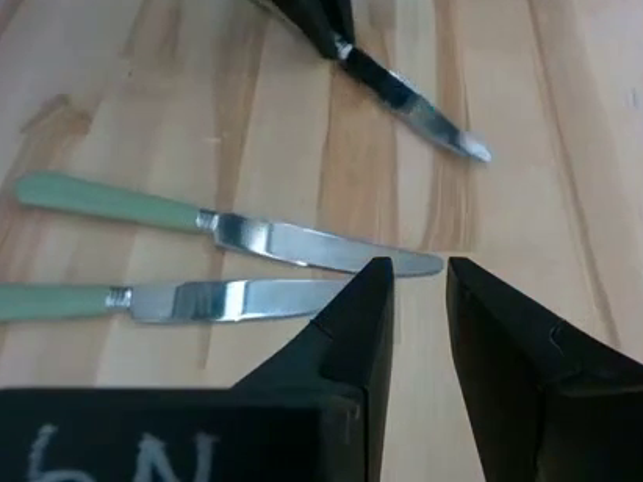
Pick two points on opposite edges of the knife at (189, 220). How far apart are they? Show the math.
Actual size ≈ 22.0 cm
Edge pixels: (16, 182), (431, 275)
Size in pixels = sqrt((431 - 16)^2 + (275 - 182)^2) = 425 px
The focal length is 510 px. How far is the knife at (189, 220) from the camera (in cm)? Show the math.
Distance = focal length * actual size / size in pixels = 510 * 22.0 / 425 = 26.4 cm
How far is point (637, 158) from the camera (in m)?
0.301
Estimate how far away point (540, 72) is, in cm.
33.5
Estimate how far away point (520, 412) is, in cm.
7.0
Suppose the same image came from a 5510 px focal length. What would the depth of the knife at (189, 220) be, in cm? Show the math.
Distance = focal length * actual size / size in pixels = 5510 * 22.0 / 425 = 285.2 cm
